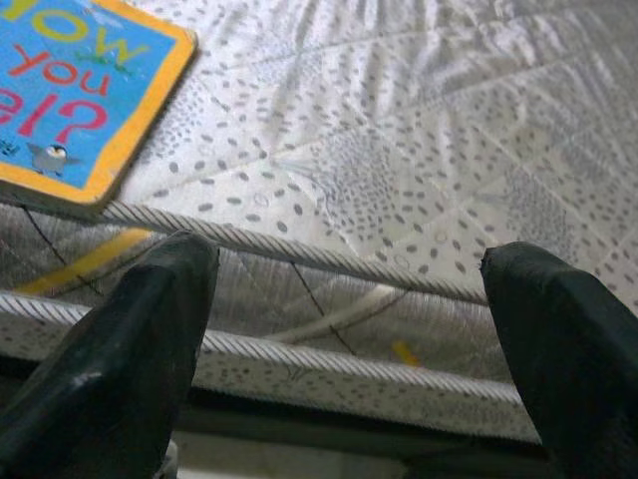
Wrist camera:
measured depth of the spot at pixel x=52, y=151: 22 centimeters
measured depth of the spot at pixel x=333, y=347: 27 centimeters
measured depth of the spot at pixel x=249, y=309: 24 centimeters
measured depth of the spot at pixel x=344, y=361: 27 centimeters
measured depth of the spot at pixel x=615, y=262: 32 centimeters
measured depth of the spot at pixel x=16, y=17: 26 centimeters
